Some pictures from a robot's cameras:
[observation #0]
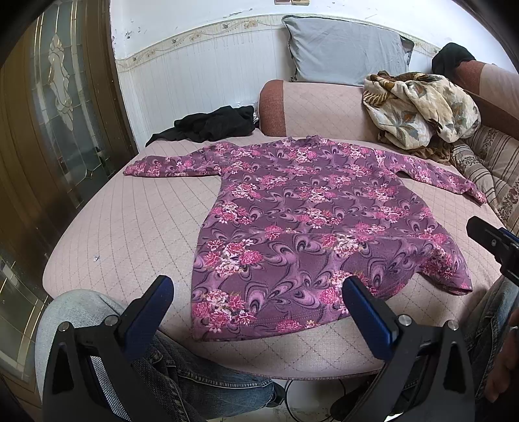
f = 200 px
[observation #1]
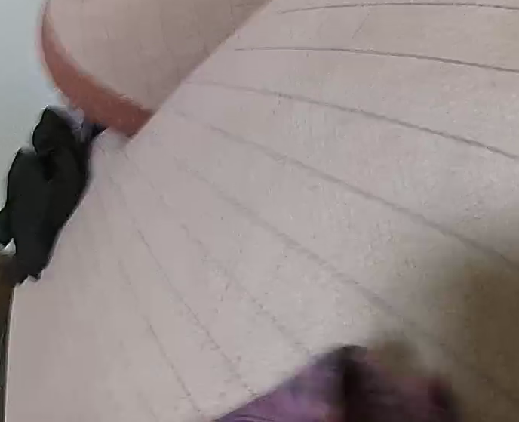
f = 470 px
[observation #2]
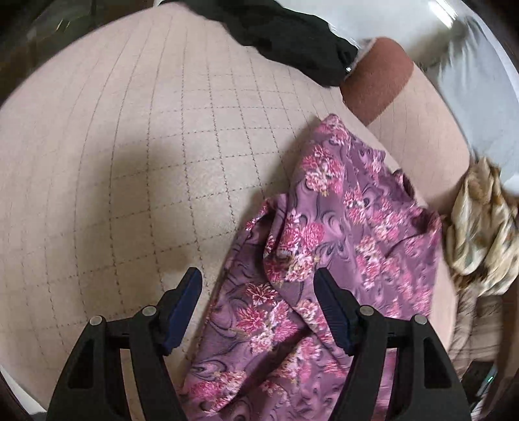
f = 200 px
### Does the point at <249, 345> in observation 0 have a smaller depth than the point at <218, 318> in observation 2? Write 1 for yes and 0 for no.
0

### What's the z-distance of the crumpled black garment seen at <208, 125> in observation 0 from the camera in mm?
671 millimetres

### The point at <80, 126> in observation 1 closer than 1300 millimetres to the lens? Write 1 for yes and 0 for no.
1

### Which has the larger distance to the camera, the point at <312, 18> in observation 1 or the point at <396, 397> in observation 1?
The point at <312, 18> in observation 1

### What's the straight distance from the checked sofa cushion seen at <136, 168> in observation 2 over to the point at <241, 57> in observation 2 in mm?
275 millimetres

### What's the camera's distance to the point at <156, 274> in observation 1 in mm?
327 millimetres

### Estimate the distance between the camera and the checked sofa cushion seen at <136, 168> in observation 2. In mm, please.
163 millimetres

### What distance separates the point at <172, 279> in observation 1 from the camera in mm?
302 millimetres

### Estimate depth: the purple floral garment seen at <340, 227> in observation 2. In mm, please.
197 millimetres

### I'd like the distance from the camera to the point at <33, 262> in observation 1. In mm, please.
638 millimetres

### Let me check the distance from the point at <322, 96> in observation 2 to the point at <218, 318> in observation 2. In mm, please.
401 millimetres

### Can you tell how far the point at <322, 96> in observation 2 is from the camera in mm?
327 millimetres

